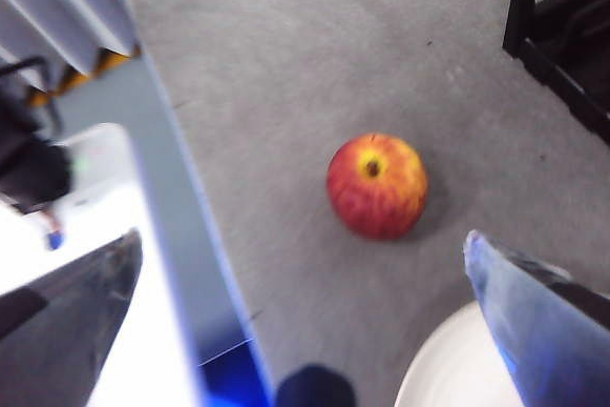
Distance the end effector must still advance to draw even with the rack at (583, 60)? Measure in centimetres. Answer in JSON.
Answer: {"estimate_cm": 26.2}
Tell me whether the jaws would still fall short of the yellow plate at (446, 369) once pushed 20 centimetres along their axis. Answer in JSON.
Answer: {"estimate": false}
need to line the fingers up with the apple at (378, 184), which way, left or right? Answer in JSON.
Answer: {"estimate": "right"}
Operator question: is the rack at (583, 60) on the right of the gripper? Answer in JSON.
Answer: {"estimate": true}
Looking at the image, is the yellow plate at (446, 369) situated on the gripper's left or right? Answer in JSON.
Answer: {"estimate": "right"}
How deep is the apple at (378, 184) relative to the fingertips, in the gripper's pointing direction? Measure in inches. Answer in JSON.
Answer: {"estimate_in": 6.6}
